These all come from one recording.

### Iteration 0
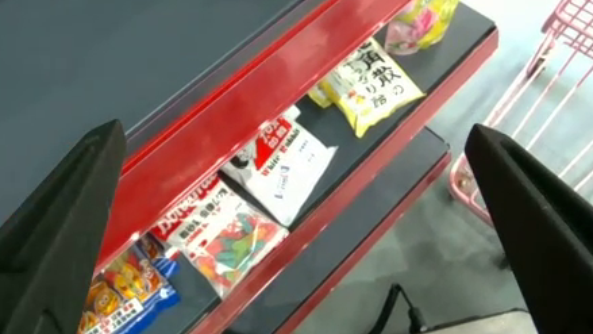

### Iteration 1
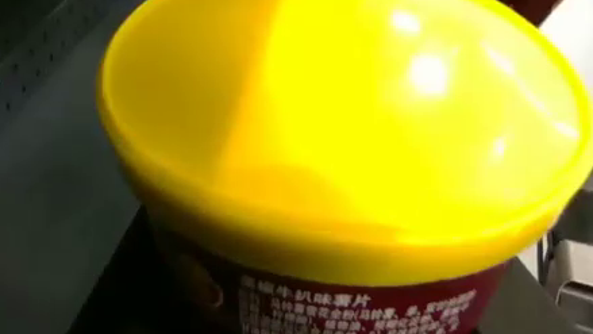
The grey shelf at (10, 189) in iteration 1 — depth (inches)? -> ~12.9 inches
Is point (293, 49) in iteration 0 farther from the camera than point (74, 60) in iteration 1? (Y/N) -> N

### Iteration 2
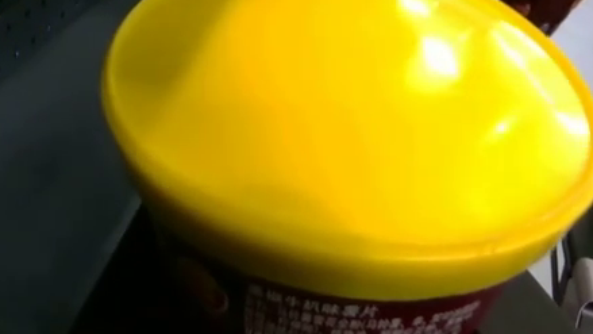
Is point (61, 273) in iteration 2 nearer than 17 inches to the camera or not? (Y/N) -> Y

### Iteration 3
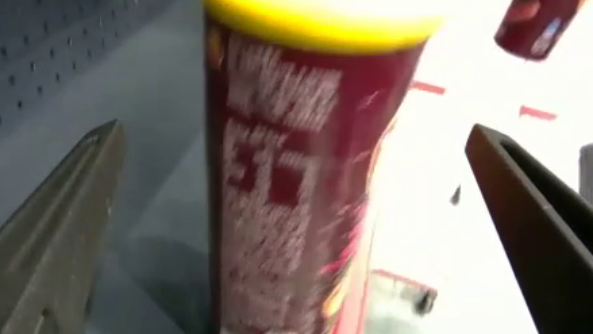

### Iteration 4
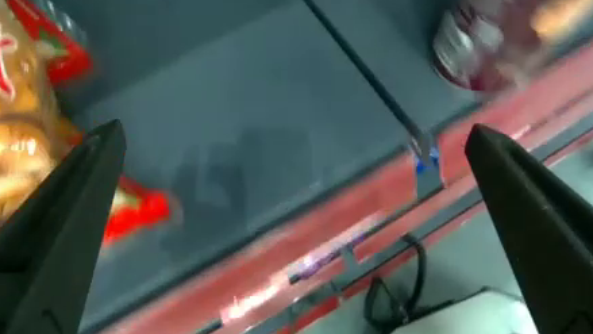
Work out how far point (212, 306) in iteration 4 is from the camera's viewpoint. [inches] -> ~10.9 inches
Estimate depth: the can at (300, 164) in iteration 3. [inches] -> ~5.2 inches

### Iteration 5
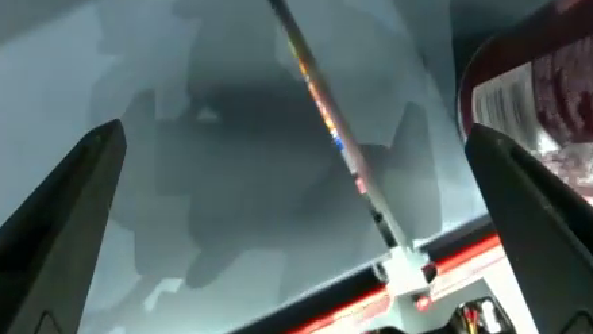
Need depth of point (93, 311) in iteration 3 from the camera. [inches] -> ~10.0 inches
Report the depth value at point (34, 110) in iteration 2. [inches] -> ~13.1 inches
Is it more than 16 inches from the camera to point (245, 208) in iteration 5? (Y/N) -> N
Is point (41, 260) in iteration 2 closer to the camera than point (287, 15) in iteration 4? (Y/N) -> Y
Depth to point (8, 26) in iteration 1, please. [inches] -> ~13.3 inches
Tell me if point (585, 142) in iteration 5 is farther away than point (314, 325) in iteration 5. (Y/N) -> N
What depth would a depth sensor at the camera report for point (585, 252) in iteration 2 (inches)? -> ~17.6 inches
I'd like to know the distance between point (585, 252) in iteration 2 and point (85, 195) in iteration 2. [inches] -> ~17.7 inches
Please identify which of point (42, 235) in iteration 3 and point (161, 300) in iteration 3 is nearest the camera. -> point (42, 235) in iteration 3
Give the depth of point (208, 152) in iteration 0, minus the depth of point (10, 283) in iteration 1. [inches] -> -1.8 inches
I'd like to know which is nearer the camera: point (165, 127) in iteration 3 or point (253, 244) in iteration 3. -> point (253, 244) in iteration 3
